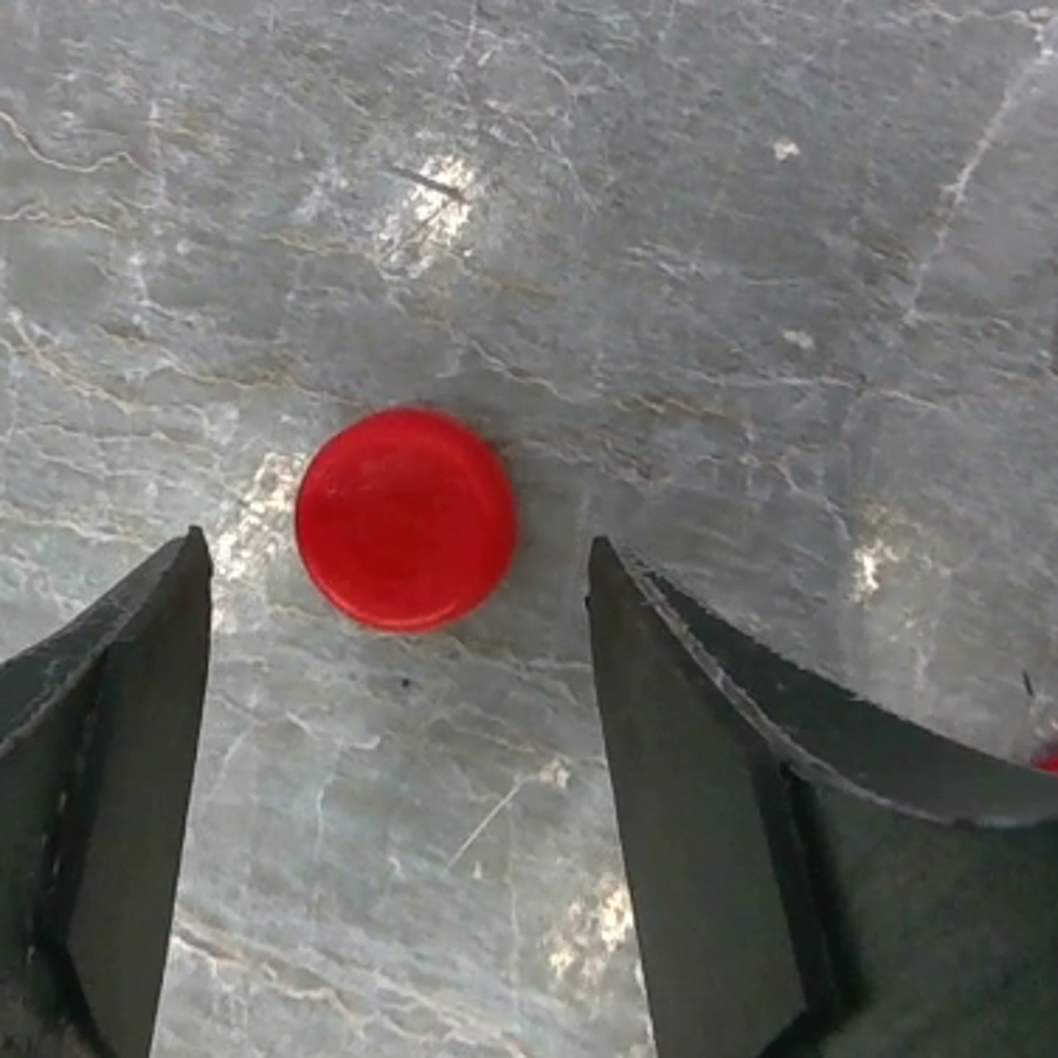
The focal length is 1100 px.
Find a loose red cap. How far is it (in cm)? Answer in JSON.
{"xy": [409, 521], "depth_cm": 15.6}
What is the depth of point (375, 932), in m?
0.174
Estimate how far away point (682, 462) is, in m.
0.157
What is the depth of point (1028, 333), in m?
0.144
